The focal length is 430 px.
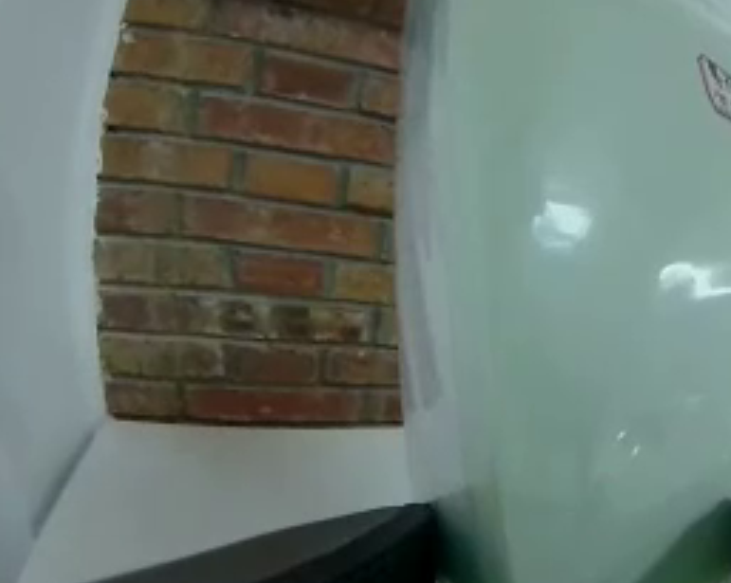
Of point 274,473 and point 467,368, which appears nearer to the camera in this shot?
point 467,368

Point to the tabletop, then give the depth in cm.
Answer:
(206, 490), 48.0 cm

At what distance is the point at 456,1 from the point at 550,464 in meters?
0.102

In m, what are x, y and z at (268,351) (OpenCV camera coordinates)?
(-0.123, 0.074, 0.588)

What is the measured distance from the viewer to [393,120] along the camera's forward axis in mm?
534

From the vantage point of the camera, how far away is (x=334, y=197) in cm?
55.1

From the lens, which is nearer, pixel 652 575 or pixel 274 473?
pixel 652 575

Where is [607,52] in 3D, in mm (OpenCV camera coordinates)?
(56, -63, 90)

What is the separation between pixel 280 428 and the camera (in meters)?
0.611

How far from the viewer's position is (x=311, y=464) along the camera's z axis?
529mm

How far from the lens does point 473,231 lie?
7.6 centimetres

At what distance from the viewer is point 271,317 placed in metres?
0.579

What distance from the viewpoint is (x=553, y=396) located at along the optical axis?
6.9cm

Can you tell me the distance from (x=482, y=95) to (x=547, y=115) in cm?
1.6

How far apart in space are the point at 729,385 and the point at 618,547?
1.89 inches

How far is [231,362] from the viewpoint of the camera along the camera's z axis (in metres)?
0.587

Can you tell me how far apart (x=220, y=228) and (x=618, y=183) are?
52.1 centimetres

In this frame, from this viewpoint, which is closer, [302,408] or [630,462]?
[630,462]
